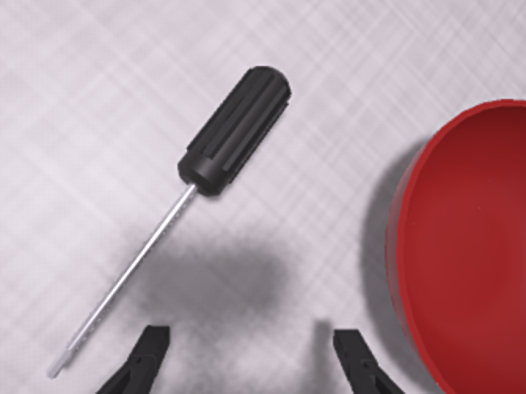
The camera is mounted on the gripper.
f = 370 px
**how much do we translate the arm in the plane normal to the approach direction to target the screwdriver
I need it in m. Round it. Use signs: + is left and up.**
[+0.02, +0.06]

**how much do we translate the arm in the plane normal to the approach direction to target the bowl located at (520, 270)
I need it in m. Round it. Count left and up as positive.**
[-0.14, +0.00]

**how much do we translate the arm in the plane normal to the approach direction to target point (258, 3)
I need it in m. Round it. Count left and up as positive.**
[+0.00, +0.14]

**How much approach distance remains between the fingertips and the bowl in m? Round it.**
0.06

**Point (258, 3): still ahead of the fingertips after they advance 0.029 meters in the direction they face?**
yes

